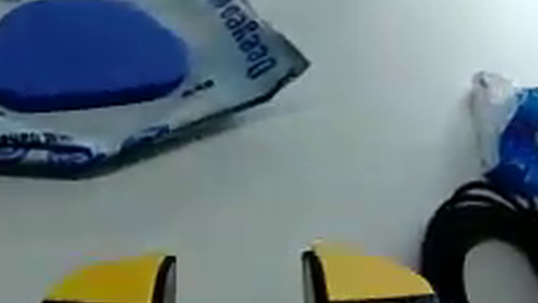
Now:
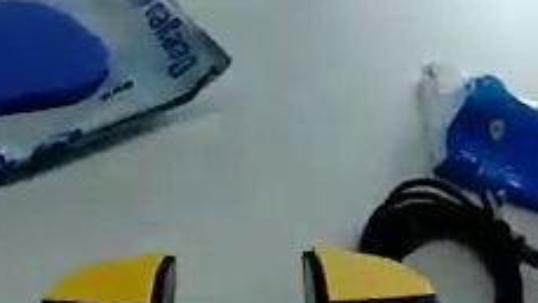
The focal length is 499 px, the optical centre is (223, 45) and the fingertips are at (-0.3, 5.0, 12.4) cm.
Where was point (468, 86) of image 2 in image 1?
[520, 96]
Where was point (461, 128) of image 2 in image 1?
[512, 136]
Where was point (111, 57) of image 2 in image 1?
[191, 56]
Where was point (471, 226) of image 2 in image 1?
[520, 228]
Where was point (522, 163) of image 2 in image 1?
out of view
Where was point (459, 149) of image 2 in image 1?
[509, 156]
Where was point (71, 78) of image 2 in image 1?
[152, 75]
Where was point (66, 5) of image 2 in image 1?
[143, 3]
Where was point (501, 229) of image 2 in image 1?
out of view
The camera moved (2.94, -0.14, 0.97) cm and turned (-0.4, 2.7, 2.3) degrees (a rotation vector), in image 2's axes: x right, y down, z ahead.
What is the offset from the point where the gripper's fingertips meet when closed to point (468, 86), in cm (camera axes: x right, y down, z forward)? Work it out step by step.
Match in image 1: (520, 96)
Lens distortion: too large to triangulate
Estimated depth: about 28.3 cm
Right of the camera: about 15.2 cm
Down from the camera: about 2.5 cm
From the fingertips = (right, down, depth) - fingertips = (15.2, 2.5, 28.3) - (-0.3, 5.0, 12.4) = (15.5, -2.5, 15.9) cm
Between the fingers? no
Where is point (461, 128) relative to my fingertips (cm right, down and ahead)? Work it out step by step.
Match in image 1: (512, 136)
Lens distortion: too large to triangulate
Estimated depth: about 28.6 cm
Right of the camera: about 15.0 cm
Down from the camera: about 5.2 cm
From the fingertips = (right, down, depth) - fingertips = (15.0, 5.2, 28.6) - (-0.3, 5.0, 12.4) = (15.3, 0.2, 16.2) cm
Between the fingers? no
